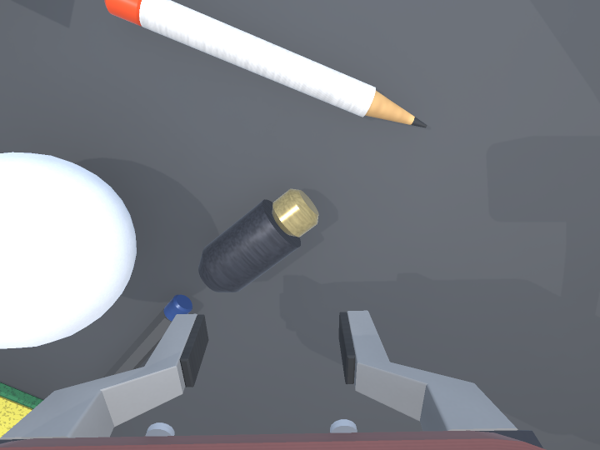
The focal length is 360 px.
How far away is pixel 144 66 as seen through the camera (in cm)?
13.4

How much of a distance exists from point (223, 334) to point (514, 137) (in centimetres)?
16.0

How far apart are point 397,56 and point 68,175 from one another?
12.1 cm

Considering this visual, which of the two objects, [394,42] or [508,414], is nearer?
[394,42]

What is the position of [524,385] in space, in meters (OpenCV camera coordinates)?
(0.123, 0.088, 0.196)

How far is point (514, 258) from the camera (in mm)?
165

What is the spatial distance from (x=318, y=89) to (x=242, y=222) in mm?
57

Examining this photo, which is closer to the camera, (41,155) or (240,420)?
(41,155)

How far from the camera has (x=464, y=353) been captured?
18.7 centimetres

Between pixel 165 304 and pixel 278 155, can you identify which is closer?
pixel 278 155

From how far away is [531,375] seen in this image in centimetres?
19.3

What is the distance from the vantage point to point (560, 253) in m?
0.164

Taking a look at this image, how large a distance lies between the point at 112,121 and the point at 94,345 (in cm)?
11.7

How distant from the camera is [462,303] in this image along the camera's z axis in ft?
0.575

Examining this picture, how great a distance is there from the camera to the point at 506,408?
0.203m

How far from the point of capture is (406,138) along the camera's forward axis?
5.67 inches

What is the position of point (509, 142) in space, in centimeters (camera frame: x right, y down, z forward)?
(8.5, -3.3, 14.4)
